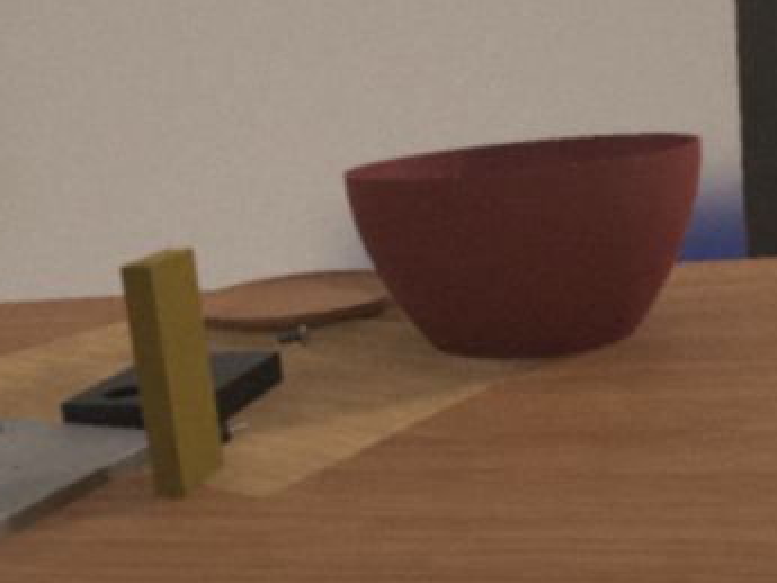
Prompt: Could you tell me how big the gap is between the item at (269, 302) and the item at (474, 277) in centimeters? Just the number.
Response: 4.5

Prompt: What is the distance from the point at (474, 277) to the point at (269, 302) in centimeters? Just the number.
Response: 32.9

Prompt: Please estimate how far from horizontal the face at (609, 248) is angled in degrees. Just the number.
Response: 72

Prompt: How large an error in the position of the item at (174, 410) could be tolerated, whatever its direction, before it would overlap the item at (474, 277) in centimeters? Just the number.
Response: 16.3

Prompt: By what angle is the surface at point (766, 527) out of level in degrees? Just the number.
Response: 0

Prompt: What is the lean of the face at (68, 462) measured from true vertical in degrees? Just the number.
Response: 90

